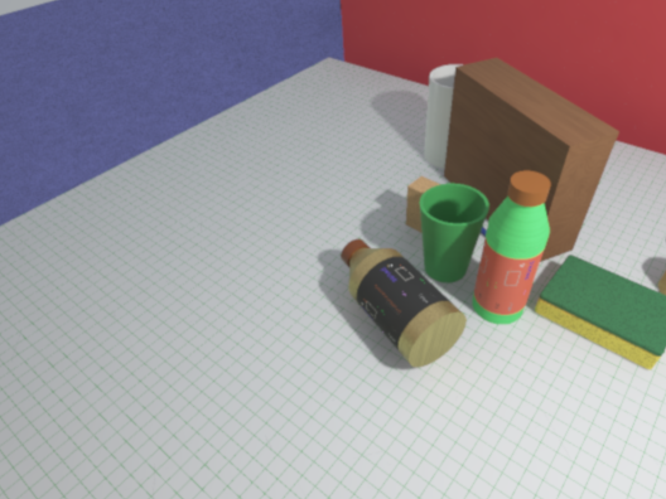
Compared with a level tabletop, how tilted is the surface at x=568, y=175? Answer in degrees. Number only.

90

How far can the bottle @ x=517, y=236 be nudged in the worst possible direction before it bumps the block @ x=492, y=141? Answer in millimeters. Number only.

48

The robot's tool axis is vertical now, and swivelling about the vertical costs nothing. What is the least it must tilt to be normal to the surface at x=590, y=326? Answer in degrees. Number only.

87

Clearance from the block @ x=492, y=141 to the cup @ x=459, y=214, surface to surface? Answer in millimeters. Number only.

53

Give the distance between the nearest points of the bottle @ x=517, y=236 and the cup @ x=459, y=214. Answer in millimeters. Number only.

13

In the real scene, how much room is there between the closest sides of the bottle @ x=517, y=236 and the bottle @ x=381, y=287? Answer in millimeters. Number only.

37

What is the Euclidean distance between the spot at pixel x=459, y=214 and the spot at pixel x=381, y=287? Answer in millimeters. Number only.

132

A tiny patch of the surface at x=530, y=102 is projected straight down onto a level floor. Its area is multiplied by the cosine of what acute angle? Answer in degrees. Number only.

0

